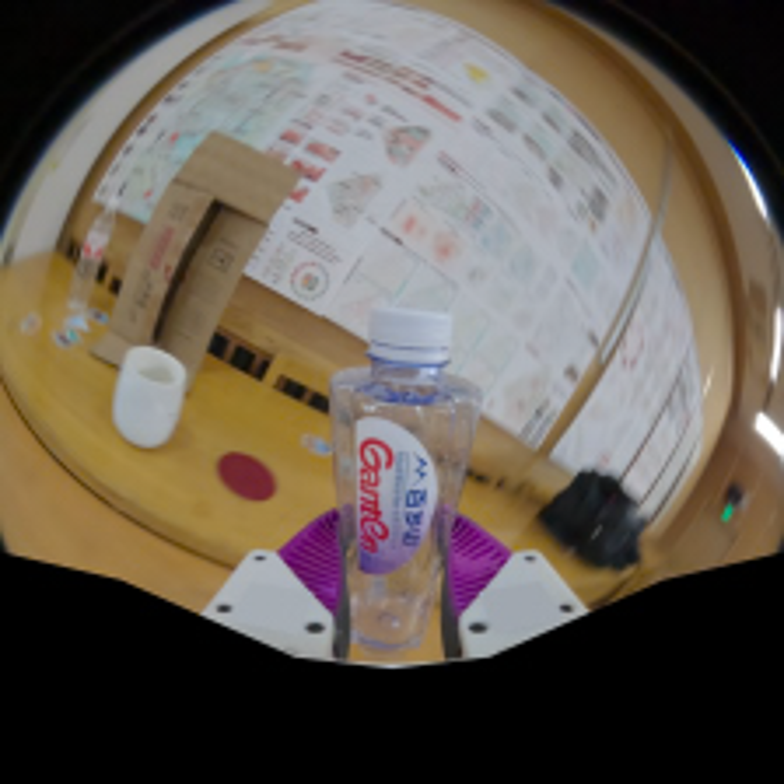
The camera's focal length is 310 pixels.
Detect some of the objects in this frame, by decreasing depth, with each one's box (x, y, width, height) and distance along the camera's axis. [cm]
1. black plastic bag: [539, 472, 109, 98], 74.4 cm
2. cardboard box: [91, 133, 210, 252], 41.8 cm
3. dark red coaster: [217, 452, 59, 48], 36.9 cm
4. white cup: [112, 346, 74, 102], 24.0 cm

